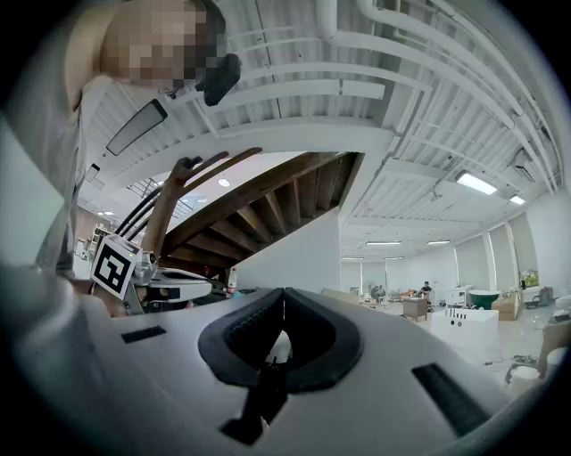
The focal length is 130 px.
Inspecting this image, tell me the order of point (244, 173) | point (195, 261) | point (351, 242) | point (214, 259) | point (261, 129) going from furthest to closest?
1. point (351, 242)
2. point (214, 259)
3. point (195, 261)
4. point (244, 173)
5. point (261, 129)

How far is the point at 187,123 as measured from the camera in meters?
1.056

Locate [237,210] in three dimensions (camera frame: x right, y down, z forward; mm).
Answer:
(-416, -127, 1117)

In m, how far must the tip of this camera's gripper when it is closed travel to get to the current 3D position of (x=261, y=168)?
1.189

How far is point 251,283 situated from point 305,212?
1400 mm

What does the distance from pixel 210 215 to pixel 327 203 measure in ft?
5.323

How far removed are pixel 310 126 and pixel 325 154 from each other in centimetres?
29.0

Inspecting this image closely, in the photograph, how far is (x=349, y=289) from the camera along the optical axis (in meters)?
5.596

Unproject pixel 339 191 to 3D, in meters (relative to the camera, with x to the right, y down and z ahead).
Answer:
(0.815, -0.516, 1.972)

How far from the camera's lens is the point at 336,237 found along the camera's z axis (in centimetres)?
215.5

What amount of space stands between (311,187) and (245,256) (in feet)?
4.793

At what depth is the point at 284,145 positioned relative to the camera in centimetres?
109.8

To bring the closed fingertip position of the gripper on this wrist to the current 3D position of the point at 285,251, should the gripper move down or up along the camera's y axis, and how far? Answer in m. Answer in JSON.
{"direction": "down", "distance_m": 0.361}

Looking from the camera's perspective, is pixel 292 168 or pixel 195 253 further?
pixel 195 253

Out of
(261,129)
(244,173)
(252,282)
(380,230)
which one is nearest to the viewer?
(261,129)

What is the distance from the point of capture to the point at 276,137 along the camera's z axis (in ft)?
3.357

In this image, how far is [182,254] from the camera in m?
1.179

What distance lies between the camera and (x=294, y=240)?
215.2cm

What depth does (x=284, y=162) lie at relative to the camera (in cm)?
112.2

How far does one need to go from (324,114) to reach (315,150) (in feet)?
1.194

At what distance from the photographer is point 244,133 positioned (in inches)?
38.93

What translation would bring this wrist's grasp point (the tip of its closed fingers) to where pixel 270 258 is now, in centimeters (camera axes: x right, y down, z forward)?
(-24.0, 47.4, 198.0)

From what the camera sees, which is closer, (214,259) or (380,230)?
(214,259)

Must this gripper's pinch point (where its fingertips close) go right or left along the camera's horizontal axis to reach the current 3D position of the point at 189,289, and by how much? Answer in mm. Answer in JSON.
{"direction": "left", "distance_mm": 158}

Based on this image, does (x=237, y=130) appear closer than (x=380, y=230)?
Yes

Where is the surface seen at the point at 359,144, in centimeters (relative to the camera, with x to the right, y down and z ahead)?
(63.6, -70.0, 98.7)

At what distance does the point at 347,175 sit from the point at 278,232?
1277mm
